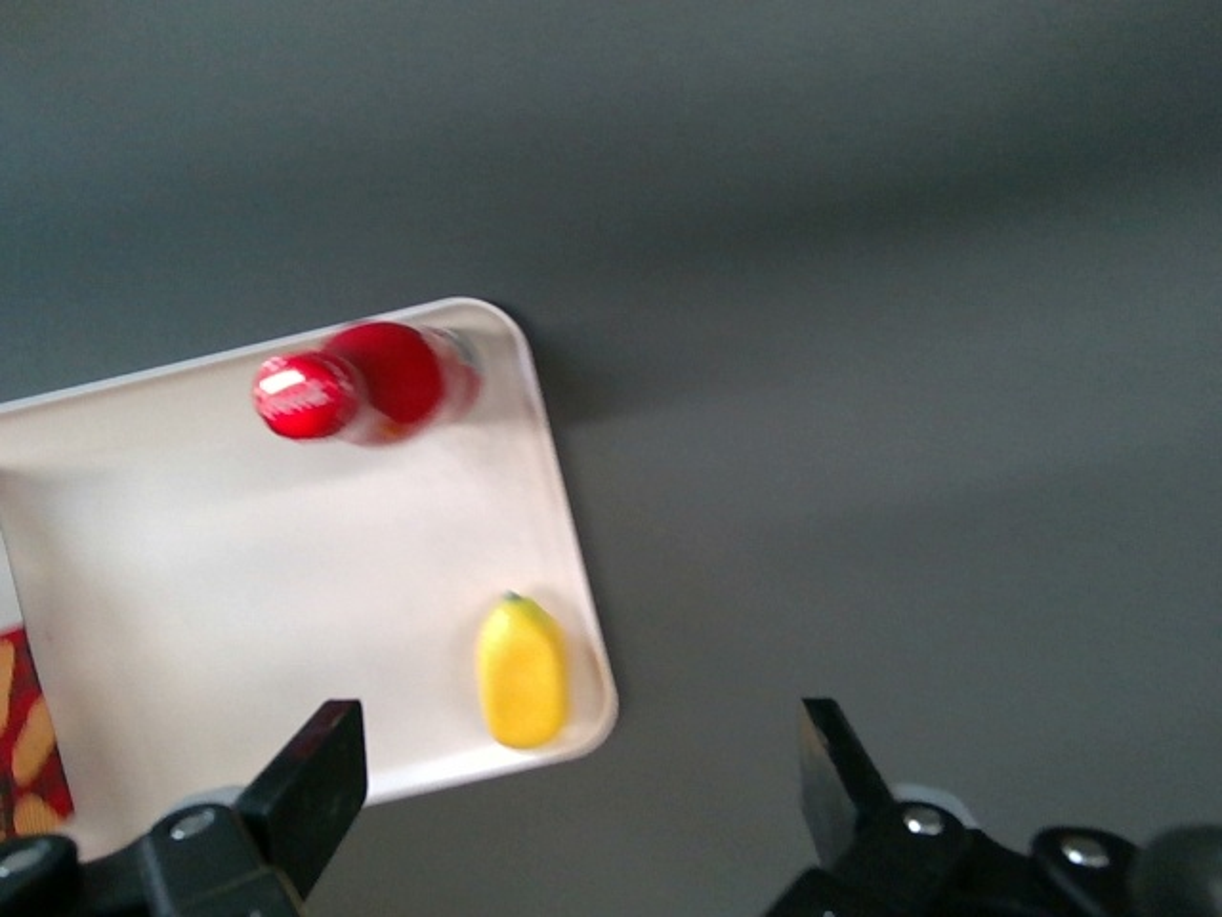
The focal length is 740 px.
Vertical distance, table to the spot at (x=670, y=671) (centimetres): 0.0
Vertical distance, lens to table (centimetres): 40.5
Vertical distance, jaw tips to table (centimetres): 25.8
